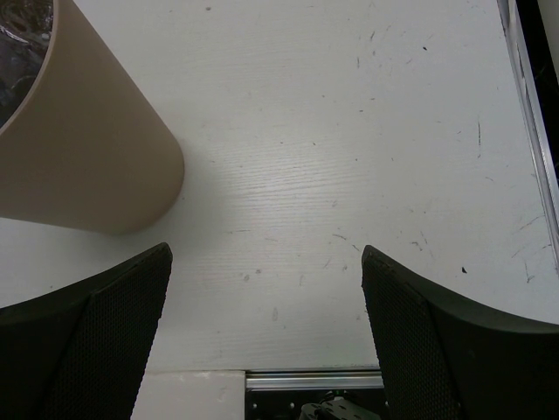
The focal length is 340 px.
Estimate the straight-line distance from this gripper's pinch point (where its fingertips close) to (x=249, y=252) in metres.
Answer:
0.26

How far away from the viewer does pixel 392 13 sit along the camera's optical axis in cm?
45.1

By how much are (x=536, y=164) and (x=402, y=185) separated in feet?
0.52

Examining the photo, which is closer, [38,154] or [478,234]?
[38,154]

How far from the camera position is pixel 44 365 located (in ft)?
0.23

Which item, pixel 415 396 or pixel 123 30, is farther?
pixel 123 30

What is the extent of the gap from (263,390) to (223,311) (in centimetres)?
9.6

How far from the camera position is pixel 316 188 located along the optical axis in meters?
0.41

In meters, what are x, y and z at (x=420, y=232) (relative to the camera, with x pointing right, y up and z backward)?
(0.160, -0.019, -0.389)

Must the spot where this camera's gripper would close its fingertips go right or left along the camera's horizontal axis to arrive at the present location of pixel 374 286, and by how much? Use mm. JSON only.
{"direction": "right", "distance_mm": 42}

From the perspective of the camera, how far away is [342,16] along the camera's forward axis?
0.46 metres

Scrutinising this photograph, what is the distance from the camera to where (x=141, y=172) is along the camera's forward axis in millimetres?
325

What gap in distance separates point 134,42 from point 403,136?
0.39 meters

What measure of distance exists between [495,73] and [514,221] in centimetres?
18.8

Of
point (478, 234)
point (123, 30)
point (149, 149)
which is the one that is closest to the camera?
point (149, 149)

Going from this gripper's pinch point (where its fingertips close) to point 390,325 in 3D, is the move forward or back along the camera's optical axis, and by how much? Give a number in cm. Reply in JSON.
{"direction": "back", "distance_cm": 4.1}

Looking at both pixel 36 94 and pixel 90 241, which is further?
pixel 90 241

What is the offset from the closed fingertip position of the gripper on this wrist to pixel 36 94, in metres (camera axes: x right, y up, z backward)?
(-0.127, 0.083, -0.036)

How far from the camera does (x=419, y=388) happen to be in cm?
8.6

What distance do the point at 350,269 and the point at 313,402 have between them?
5.88 inches

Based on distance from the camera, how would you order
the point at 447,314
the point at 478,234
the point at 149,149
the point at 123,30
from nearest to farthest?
the point at 447,314 → the point at 149,149 → the point at 478,234 → the point at 123,30

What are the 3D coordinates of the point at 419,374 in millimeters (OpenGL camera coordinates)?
(36, -41, -87)

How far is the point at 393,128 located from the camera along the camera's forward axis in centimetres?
41.7

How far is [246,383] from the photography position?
0.37 metres

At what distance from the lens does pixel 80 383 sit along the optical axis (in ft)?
0.28

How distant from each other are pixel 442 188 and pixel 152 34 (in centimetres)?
44.0

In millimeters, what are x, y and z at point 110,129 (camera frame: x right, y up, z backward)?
(-130, 66, -261)
